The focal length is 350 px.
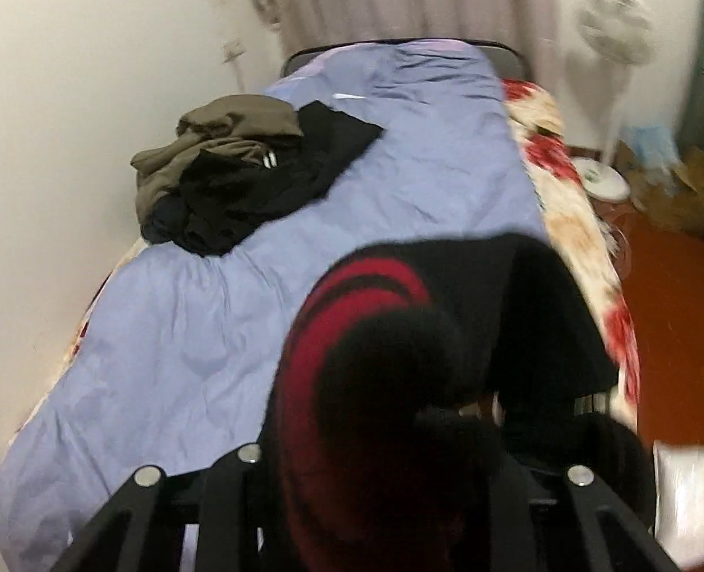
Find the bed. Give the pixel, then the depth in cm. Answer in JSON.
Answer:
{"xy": [192, 319], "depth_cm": 50.6}

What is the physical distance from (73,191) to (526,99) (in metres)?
1.523

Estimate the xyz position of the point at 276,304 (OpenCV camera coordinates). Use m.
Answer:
(-0.115, 0.028, 0.528)

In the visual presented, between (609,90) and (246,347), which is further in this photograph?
(609,90)

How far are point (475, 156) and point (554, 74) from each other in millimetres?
906

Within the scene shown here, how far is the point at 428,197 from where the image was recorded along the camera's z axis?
2.136 ft

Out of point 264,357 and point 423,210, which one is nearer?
point 264,357

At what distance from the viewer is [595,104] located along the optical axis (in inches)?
46.58

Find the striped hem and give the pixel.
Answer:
[357, 291]

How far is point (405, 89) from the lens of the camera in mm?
995

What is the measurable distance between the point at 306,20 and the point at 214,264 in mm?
1350

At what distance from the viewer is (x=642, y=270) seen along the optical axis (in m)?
1.022

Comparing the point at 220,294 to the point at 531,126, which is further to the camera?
the point at 531,126

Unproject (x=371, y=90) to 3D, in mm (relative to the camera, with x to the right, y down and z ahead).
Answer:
(62, -657, 1050)

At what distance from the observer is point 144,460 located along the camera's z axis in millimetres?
371

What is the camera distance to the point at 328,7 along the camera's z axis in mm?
1184

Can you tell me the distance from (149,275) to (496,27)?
5.064ft

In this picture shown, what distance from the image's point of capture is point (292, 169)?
2.149ft

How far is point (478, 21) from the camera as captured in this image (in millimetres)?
1096
